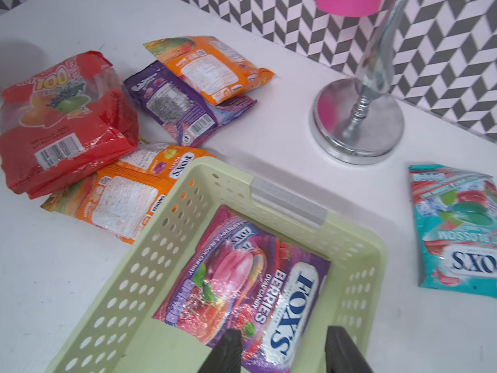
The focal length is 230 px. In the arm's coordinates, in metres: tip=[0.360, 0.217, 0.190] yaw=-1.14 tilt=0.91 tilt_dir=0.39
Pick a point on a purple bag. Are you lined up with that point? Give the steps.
Purple bag: at (191, 119)
Going straight down, the gripper lands at: (263, 325)
Offset right in the picture ~ -0.110 m
Offset up in the picture ~ 0.252 m
Picture right, in the arm's axes = (cos(yaw), sin(yaw)) = (cos(-1.14), sin(-1.14)) = (0.418, -0.909)
Picture up, in the arm's axes = (-sin(yaw), cos(yaw)) = (0.909, 0.418)
Move = offset right * picture right + offset up * picture up = -0.110 * (0.418, -0.909) + 0.252 * (0.909, 0.418) = (0.183, 0.205) m
New position = tip + move = (0.360, 0.217) + (0.183, 0.205) = (0.543, 0.422) m
Length of the move = sqrt(0.183**2 + 0.205**2) = 0.275 m
Lined up (within 0.02 m)? 0.275 >= 0.02, so no
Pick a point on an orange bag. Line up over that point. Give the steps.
Orange bag: at (207, 64)
Going straight down, the gripper lands at: (263, 325)
Offset right in the picture ~ -0.096 m
Offset up in the picture ~ 0.345 m
Picture right, in the arm's axes = (cos(yaw), sin(yaw)) = (cos(-1.14), sin(-1.14)) = (0.418, -0.909)
Picture up, in the arm's axes = (-sin(yaw), cos(yaw)) = (0.909, 0.418)
Move = offset right * picture right + offset up * picture up = -0.096 * (0.418, -0.909) + 0.345 * (0.909, 0.418) = (0.273, 0.231) m
New position = tip + move = (0.360, 0.217) + (0.273, 0.231) = (0.633, 0.448) m
Length of the move = sqrt(0.273**2 + 0.231**2) = 0.358 m
Lined up before the move (within 0.02 m)? 0.358 >= 0.02, so no
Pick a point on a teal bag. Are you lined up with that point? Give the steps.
Teal bag: at (470, 254)
Going straight down, the gripper lands at: (263, 325)
Offset right in the picture ~ 0.261 m
Offset up in the picture ~ 0.078 m
Picture right, in the arm's axes = (cos(yaw), sin(yaw)) = (cos(-1.14), sin(-1.14)) = (0.418, -0.909)
Picture up, in the arm's axes = (-sin(yaw), cos(yaw)) = (0.909, 0.418)
Move = offset right * picture right + offset up * picture up = 0.261 * (0.418, -0.909) + 0.078 * (0.909, 0.418) = (0.180, -0.205) m
New position = tip + move = (0.360, 0.217) + (0.180, -0.205) = (0.540, 0.012) m
Length of the move = sqrt(0.180**2 + (-0.205)**2) = 0.273 m
Lined up (within 0.02 m)? 0.273 >= 0.02, so no
